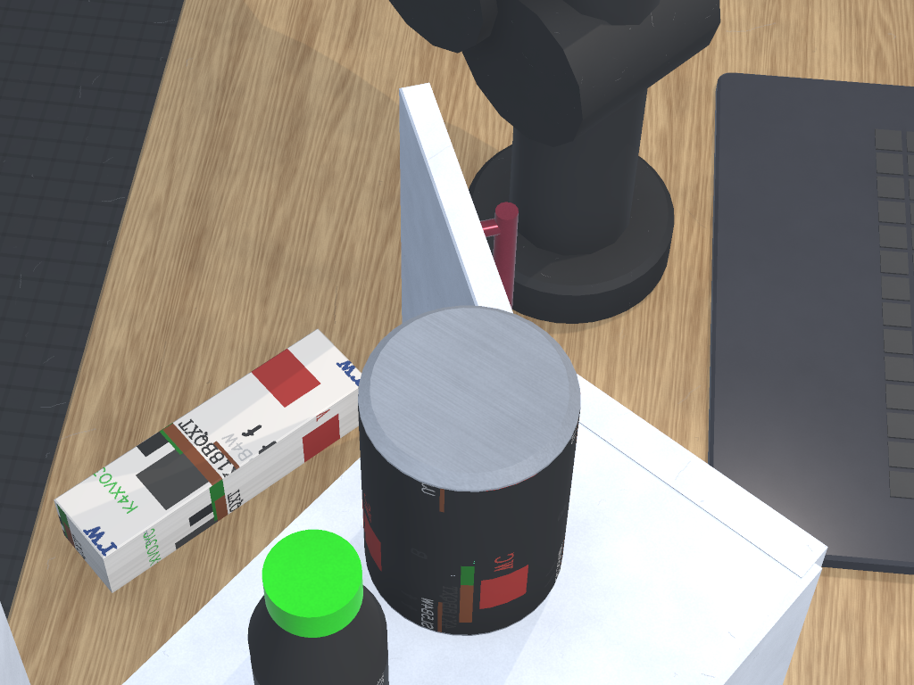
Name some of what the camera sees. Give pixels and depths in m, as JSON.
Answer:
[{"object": "can", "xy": [466, 466], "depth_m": 0.634}]

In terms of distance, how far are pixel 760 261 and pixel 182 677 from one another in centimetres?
54.4

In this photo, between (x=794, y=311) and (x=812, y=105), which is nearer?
(x=794, y=311)

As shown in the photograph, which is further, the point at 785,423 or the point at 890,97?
the point at 890,97

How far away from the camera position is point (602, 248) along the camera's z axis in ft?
3.687

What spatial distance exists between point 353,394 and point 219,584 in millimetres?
124

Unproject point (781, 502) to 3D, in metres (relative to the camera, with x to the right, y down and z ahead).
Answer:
(0.173, 0.086, 1.055)

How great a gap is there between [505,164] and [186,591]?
0.316m

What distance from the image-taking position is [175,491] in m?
1.022

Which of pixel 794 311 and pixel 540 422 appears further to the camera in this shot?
pixel 794 311

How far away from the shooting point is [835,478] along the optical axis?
1064 millimetres

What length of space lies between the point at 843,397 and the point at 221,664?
1.616 ft

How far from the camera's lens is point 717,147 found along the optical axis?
47.30 inches

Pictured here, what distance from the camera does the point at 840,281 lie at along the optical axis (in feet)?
3.746

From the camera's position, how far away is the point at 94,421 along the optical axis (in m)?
1.092

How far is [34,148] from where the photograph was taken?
2.070m

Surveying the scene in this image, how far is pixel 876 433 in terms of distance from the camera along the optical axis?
1081mm

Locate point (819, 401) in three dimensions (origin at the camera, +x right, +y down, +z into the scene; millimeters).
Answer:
(201, 33, 1093)
